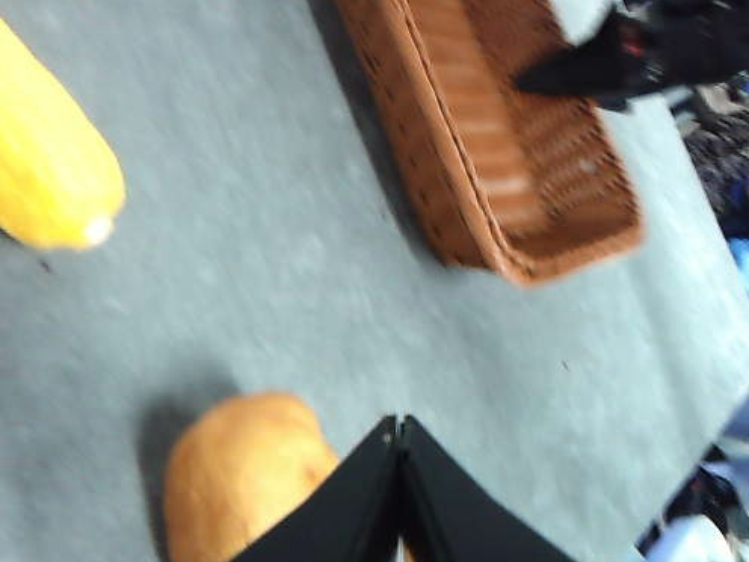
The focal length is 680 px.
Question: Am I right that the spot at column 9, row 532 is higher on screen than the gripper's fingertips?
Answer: no

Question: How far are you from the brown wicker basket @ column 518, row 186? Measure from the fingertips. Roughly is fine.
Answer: 400 mm

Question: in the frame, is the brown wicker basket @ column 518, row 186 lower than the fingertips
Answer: no

